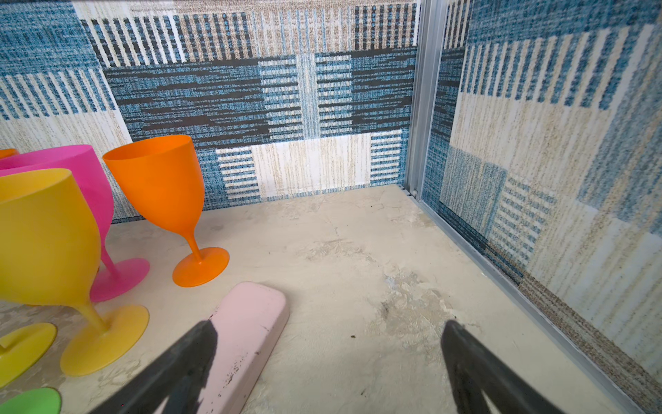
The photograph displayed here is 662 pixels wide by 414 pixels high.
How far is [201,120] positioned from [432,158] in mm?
465

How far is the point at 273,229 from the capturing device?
0.415 meters

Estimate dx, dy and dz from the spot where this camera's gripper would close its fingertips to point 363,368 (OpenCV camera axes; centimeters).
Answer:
(3.3, 9.3, 12.4)

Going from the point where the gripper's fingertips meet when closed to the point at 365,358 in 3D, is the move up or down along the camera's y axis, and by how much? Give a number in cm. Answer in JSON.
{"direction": "down", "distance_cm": 8.9}

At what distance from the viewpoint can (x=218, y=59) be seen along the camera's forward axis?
16.10 inches

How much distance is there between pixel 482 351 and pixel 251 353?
191 mm

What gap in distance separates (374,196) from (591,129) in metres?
0.313

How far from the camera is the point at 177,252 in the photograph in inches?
14.87

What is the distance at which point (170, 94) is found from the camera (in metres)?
0.418

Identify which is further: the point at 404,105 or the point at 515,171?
the point at 404,105

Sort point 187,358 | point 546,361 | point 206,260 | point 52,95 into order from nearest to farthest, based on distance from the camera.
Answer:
point 187,358, point 546,361, point 206,260, point 52,95

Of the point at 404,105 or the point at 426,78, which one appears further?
the point at 404,105

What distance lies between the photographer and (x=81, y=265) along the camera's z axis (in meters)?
0.203

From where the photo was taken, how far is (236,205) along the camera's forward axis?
523mm

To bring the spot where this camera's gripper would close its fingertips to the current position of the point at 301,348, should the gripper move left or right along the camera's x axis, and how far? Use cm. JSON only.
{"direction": "left", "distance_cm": 2.7}

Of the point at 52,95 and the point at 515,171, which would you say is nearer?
the point at 515,171

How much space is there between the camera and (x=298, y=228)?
0.417 meters

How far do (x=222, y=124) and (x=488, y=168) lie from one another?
466 mm

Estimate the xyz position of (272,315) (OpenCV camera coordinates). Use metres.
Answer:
(-0.056, 0.105, 0.235)

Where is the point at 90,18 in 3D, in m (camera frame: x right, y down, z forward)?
(-0.364, -0.267, 0.356)

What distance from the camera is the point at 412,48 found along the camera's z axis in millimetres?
445

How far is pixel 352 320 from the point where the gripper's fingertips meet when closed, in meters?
0.182

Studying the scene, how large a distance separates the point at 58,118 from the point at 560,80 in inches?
28.68

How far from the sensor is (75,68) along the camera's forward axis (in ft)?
1.245

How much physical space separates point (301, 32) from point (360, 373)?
479 mm

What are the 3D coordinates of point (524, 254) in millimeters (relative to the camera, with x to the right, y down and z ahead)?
(260, 61, 306)

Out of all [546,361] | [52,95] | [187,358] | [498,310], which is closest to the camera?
[187,358]
